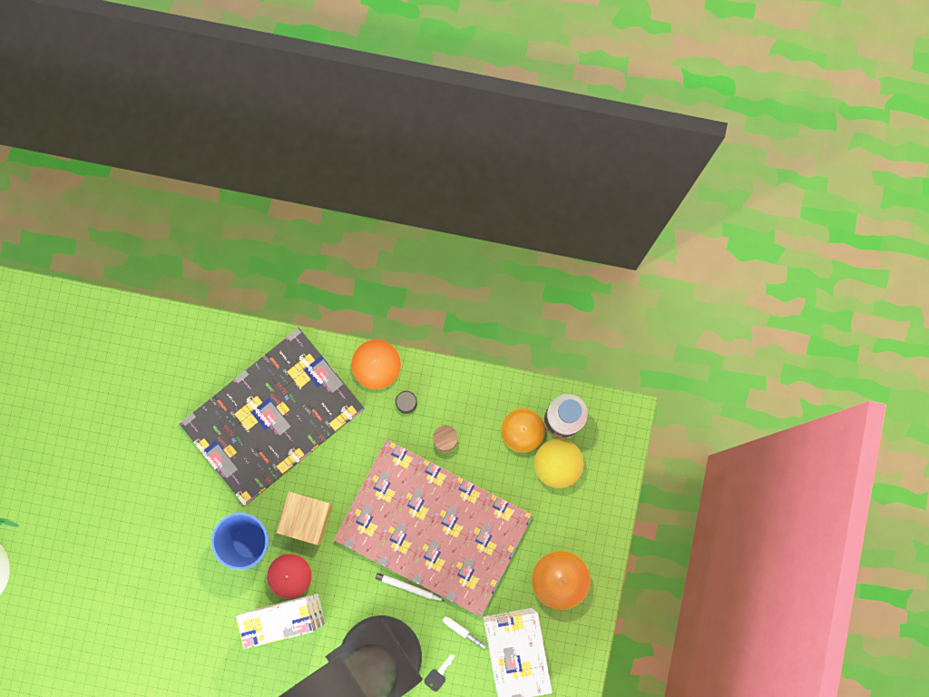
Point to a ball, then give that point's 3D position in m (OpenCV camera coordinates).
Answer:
(559, 463), at (0.126, 0.152, 2.152)

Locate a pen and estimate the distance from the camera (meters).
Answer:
(407,587), 2.189 meters

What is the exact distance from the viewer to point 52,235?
3.193 m

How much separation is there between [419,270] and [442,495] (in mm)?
1058

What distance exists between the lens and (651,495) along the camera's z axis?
314.0cm

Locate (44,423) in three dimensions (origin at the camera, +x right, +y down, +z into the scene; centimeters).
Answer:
(-57.5, 10.3, 222.1)

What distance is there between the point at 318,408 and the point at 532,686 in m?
0.480

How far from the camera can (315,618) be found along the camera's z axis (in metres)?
2.070

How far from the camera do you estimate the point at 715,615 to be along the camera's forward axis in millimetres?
2703

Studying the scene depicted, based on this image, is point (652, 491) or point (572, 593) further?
point (652, 491)

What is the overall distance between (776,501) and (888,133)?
1.141 metres

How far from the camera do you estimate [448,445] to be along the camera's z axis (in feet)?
7.120

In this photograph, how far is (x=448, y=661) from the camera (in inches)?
86.00

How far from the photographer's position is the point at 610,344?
3.174 meters

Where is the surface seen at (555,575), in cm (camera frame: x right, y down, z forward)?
(12.0, 29.9, 213.1)

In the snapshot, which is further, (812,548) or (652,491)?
(652,491)

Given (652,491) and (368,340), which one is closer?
(368,340)

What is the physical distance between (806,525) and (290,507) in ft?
2.239

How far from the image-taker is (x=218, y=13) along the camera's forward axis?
10.659 feet
